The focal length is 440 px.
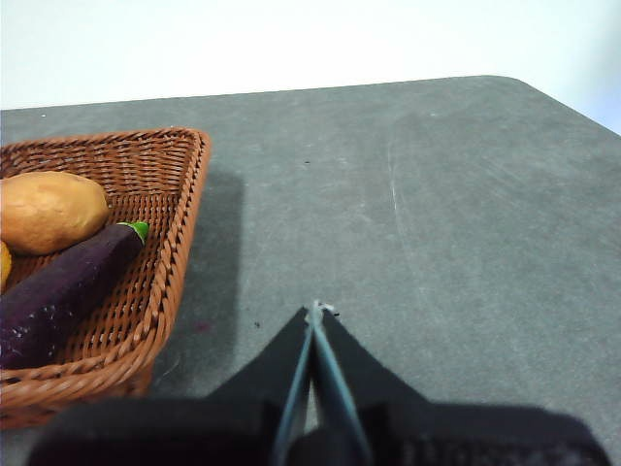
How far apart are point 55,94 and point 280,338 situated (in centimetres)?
73.6

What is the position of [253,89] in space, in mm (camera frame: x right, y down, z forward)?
(-105, -231, 713)

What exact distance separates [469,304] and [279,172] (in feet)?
0.844

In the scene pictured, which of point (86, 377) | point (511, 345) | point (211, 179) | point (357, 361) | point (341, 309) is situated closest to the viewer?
point (357, 361)

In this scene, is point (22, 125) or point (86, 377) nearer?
point (86, 377)

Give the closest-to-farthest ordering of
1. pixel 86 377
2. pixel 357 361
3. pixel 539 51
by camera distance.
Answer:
pixel 357 361 → pixel 86 377 → pixel 539 51

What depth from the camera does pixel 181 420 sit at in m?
0.054

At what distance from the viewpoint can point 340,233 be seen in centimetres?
38.0

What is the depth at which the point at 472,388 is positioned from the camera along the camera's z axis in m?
0.248

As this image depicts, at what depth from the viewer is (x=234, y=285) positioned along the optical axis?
327mm

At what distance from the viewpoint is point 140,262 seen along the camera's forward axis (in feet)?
1.111

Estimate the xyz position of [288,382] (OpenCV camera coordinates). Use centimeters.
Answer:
(-0.6, 2.9, 8.5)

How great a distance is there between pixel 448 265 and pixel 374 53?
0.480 meters

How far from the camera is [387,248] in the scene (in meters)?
0.360

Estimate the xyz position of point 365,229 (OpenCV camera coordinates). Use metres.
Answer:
(0.041, -0.002, 0.383)

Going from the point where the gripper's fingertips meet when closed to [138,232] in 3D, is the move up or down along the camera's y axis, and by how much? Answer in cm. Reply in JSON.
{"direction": "up", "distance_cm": 2.5}

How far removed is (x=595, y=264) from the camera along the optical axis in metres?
0.332

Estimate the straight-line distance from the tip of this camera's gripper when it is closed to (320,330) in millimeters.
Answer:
24

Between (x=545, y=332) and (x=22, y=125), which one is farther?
(x=22, y=125)

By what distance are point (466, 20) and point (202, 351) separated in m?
0.653

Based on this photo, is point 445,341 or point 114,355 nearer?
point 114,355

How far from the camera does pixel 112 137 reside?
39.9 centimetres

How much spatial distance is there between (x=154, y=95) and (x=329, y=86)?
0.281m

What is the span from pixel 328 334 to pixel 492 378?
186 millimetres

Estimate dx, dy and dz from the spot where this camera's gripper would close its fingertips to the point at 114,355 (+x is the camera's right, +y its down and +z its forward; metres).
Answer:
(-0.091, 0.030, 0.062)

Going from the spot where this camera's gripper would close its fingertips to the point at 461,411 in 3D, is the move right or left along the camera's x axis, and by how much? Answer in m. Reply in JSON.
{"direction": "right", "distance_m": 0.019}

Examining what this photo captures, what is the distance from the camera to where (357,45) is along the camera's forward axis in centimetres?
69.2
